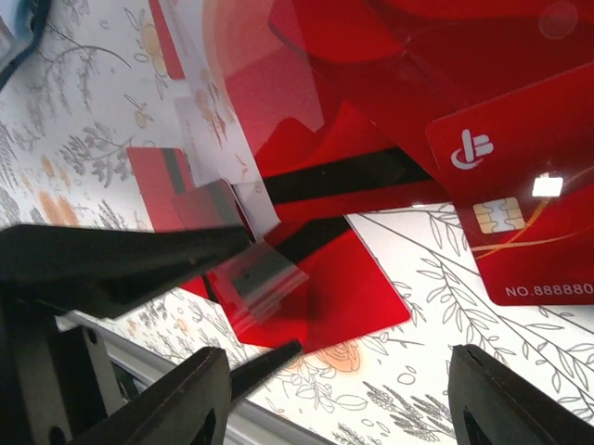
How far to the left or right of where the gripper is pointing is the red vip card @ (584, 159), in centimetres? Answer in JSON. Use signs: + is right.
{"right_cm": 4.9}
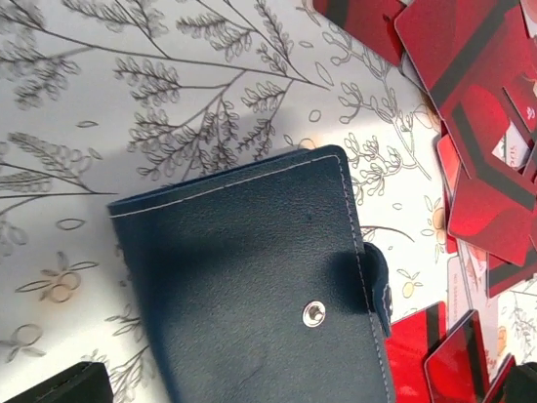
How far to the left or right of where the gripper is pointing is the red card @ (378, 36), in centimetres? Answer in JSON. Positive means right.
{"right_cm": 3.0}
